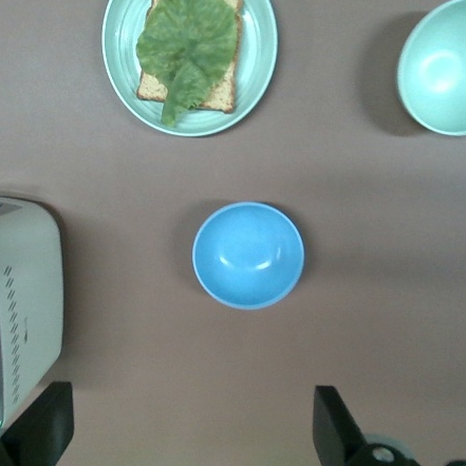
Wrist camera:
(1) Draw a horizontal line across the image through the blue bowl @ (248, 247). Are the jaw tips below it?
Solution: Yes.
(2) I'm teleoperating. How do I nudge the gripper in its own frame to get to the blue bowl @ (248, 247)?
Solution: Move the gripper 0.047 meters to the right, 0.036 meters up and 0.378 meters forward.
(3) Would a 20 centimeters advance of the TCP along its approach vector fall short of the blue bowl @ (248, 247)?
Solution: Yes
